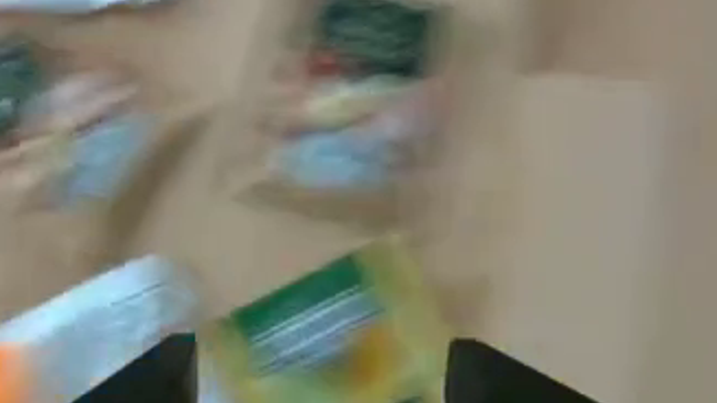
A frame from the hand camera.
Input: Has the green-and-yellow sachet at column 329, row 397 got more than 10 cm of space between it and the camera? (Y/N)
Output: Y
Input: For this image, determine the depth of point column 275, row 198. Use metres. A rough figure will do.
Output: 0.23
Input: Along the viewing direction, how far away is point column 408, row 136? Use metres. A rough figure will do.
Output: 0.24
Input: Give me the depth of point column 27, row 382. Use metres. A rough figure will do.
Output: 0.22
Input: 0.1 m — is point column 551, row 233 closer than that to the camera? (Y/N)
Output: N
